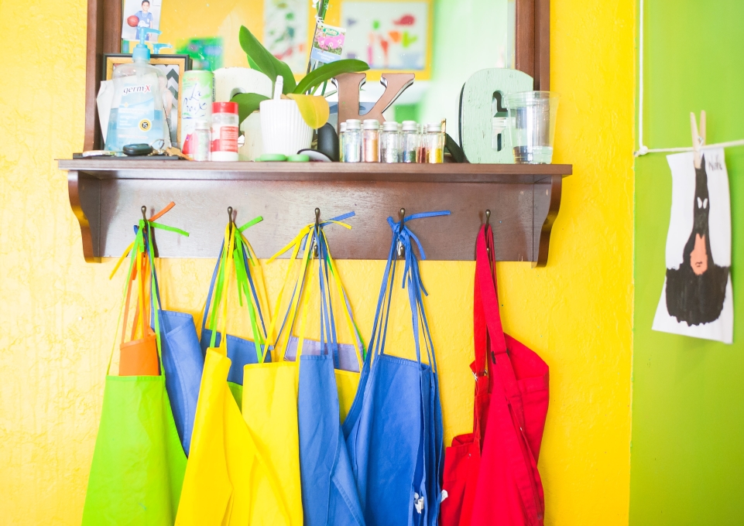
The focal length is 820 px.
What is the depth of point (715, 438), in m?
1.22
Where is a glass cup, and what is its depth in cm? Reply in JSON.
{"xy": [532, 125], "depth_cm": 130.6}
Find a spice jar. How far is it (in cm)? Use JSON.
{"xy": [224, 131], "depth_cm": 128.4}
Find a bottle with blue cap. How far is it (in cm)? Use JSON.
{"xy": [138, 101], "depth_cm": 132.6}
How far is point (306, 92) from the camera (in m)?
1.37
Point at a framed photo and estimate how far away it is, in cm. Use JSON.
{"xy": [171, 79], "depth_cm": 137.5}
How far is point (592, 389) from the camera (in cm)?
144.9
